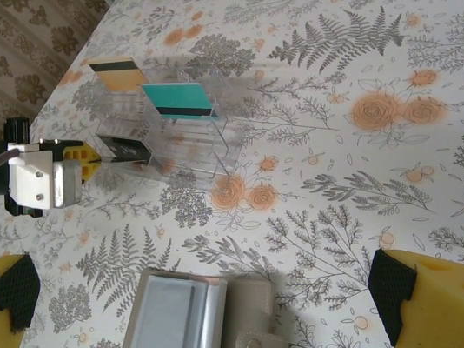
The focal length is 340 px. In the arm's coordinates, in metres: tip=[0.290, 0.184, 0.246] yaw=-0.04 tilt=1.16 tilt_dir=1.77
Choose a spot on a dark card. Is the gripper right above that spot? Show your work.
Dark card: pixel (127, 150)
Going straight down, the gripper lands at: (352, 347)
Gap right in the image ≈ -0.216 m
Gap up in the image ≈ 0.238 m
Image right, in the arm's axes = (cos(yaw), sin(yaw)) = (cos(-0.04), sin(-0.04)) = (0.999, -0.040)
Image up, in the arm's axes = (-sin(yaw), cos(yaw)) = (0.040, 0.999)
Move = gap right × image right + gap up × image up = -0.216 × (0.999, -0.040) + 0.238 × (0.040, 0.999) = (-0.206, 0.246) m
New position = tip + move = (0.290, 0.184) + (-0.206, 0.246) = (0.084, 0.430) m
Length of the move = √((-0.206)² + 0.246²) = 0.321 m
Lined up (within 0.02 m)? 0.321 ≥ 0.02, so no
